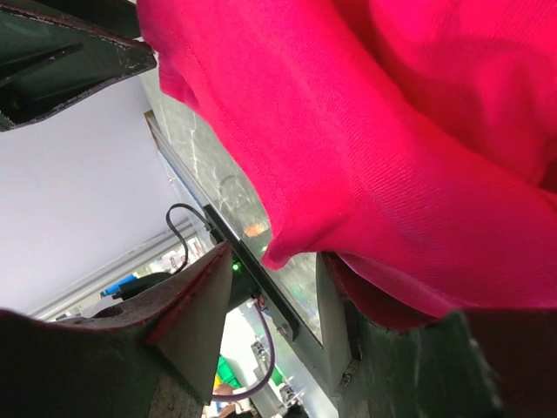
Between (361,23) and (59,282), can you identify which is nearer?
(361,23)

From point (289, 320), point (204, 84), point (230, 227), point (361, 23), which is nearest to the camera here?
point (361, 23)

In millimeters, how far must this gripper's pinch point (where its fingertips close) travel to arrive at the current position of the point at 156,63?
124

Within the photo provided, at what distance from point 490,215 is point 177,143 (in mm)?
427

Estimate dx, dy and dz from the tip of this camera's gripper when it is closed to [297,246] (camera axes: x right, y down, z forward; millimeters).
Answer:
(10, -3, -13)

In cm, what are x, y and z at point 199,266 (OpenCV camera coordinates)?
(-2.9, 2.0, 11.4)

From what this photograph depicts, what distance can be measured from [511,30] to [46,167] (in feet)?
1.892

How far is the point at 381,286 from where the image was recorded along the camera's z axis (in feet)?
0.373

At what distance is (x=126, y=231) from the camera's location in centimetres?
66.8

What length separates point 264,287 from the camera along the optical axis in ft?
1.271

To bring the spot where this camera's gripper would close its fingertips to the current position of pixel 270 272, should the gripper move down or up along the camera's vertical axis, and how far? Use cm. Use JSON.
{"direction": "down", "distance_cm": 5.0}

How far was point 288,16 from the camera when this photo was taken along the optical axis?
0.273 ft

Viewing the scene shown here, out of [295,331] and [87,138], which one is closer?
[295,331]

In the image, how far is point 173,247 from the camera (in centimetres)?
74.1

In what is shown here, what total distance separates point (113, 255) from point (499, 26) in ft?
2.444

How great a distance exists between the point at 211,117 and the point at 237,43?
0.051 m

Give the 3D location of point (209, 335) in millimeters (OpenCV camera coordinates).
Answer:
(-24, 40, 106)

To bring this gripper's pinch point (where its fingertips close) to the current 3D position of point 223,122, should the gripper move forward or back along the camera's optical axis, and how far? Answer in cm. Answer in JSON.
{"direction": "forward", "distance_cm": 2.1}

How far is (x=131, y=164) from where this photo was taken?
578mm

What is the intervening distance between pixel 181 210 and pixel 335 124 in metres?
0.671

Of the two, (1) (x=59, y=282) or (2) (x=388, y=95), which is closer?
(2) (x=388, y=95)

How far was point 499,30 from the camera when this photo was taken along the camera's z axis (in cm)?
6.1

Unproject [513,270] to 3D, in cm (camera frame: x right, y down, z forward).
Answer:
(4.4, 1.2, 6.5)

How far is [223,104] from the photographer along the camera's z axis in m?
0.164

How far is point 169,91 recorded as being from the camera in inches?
9.13

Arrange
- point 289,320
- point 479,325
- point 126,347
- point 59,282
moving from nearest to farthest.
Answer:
1. point 479,325
2. point 126,347
3. point 289,320
4. point 59,282

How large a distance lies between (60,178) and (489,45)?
1.926 ft
